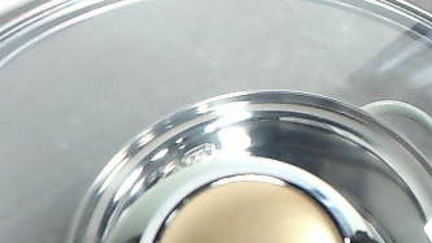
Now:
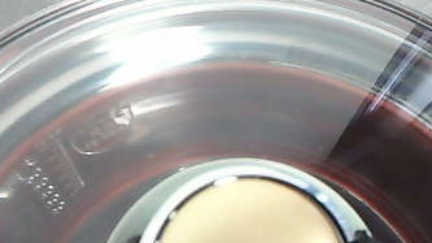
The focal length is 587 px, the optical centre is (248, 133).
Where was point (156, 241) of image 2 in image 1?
moved
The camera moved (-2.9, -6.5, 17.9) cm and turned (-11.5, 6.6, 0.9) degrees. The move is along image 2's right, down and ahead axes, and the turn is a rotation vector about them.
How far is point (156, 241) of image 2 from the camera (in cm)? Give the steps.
Same point in image 1: it moved, so can't triangulate
Estimated depth ~ 11.4 cm
